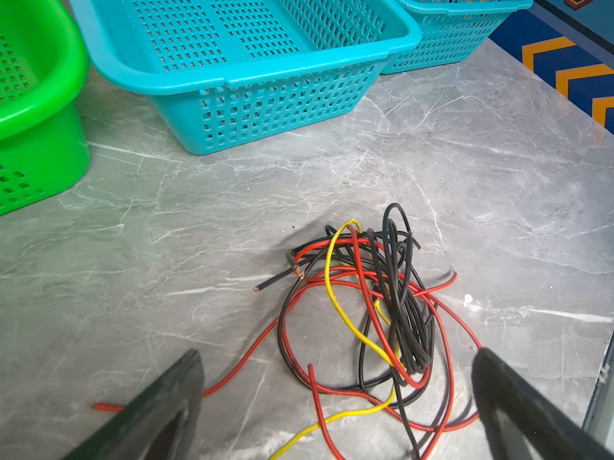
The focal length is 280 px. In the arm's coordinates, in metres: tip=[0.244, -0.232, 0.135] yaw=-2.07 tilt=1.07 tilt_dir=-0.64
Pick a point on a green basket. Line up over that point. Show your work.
Green basket: at (19, 57)
Going straight down, the gripper lands at: (298, 385)
Offset right in the image ≈ -0.286 m
Offset up in the image ≈ 0.249 m
Image right, in the arm's axes = (cos(yaw), sin(yaw)) = (cos(-2.07), sin(-2.07)) = (-0.479, -0.878)
Image up, in the arm's axes = (-sin(yaw), cos(yaw)) = (0.878, -0.479)
Move = offset right * image right + offset up * image up = -0.286 * (-0.479, -0.878) + 0.249 * (0.878, -0.479) = (0.356, 0.132) m
New position = tip + move = (0.244, -0.232) + (0.356, 0.132) = (0.600, -0.100) m
Distance to move = sqrt(0.356^2 + 0.132^2) = 0.380 m
Already lined up (within 0.02 m)? 0.380 >= 0.02, so no
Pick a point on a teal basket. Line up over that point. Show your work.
Teal basket: at (461, 12)
Going straight down, the gripper lands at: (298, 385)
Offset right in the image ≈ 0.144 m
Offset up in the image ≈ 0.335 m
Image right, in the arm's axes = (cos(yaw), sin(yaw)) = (cos(-2.07), sin(-2.07)) = (-0.479, -0.878)
Image up, in the arm's axes = (-sin(yaw), cos(yaw)) = (0.878, -0.479)
Move = offset right * image right + offset up * image up = 0.144 * (-0.479, -0.878) + 0.335 * (0.878, -0.479) = (0.225, -0.287) m
New position = tip + move = (0.244, -0.232) + (0.225, -0.287) = (0.469, -0.519) m
Distance to move = sqrt(0.225^2 + (-0.287)^2) = 0.365 m
Already lined up (within 0.02 m)? 0.365 >= 0.02, so no
